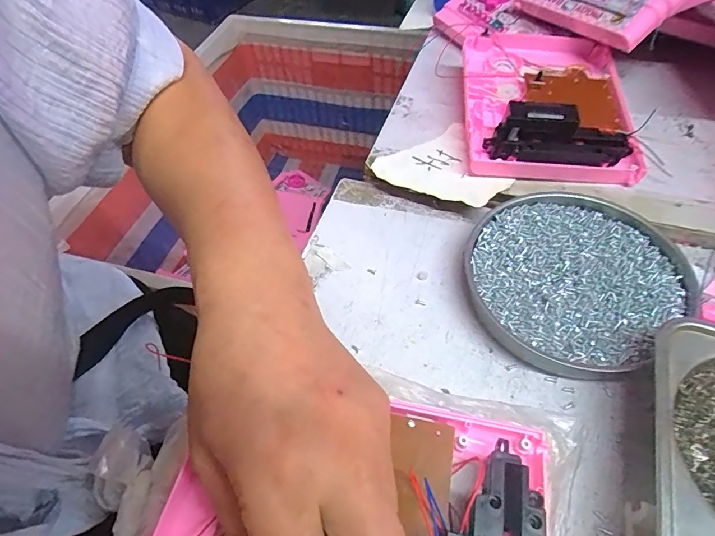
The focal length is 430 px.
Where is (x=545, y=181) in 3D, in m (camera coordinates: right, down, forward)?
(0.147, -0.068, 0.337)

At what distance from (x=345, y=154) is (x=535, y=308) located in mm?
1159

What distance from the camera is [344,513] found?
14.1 centimetres

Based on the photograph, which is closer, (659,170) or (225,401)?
(225,401)

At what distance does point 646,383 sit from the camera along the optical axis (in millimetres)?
252

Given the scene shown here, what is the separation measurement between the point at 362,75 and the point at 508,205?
0.963 meters

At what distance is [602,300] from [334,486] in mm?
217

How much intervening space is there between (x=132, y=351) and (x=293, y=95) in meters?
1.094

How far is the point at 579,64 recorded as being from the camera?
40.6 cm

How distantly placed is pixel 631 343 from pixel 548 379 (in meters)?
0.051

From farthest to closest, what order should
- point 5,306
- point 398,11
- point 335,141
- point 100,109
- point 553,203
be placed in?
point 398,11, point 335,141, point 553,203, point 100,109, point 5,306

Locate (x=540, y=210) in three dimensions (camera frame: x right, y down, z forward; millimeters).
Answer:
(135, -42, 317)

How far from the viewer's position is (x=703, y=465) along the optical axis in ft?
0.647

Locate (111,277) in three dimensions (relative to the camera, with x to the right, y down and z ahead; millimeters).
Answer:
(-227, 9, 397)

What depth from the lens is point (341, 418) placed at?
0.156m

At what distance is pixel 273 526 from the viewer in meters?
0.137

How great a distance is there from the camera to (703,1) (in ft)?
1.222

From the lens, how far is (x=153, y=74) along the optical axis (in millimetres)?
267

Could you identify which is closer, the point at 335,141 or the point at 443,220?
the point at 443,220

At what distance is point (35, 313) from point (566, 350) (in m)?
0.293

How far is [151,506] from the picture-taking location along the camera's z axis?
0.198 meters

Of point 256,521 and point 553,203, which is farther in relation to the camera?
point 553,203

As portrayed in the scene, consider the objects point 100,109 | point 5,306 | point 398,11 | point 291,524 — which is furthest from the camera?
point 398,11
